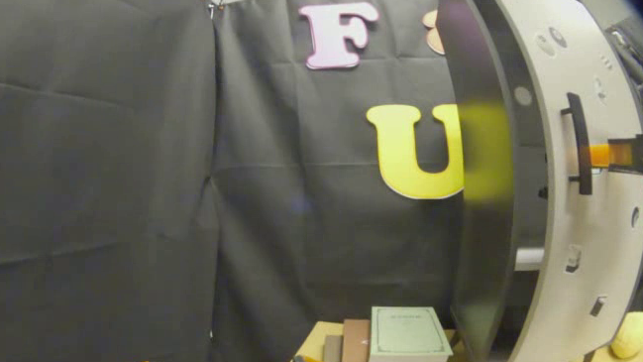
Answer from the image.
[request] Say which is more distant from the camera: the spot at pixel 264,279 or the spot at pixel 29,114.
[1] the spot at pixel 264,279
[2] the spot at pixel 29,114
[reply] [1] the spot at pixel 264,279
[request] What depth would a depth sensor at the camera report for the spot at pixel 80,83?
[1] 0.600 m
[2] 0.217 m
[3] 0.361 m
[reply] [1] 0.600 m
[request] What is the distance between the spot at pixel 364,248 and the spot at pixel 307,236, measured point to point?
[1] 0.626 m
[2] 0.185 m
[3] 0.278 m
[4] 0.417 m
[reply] [2] 0.185 m
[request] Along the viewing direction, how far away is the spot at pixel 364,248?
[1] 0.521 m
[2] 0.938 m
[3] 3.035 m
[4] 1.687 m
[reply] [2] 0.938 m
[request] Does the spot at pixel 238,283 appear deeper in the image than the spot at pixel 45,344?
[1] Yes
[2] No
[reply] [1] Yes
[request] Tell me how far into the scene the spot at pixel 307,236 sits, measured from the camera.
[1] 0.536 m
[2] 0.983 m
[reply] [2] 0.983 m
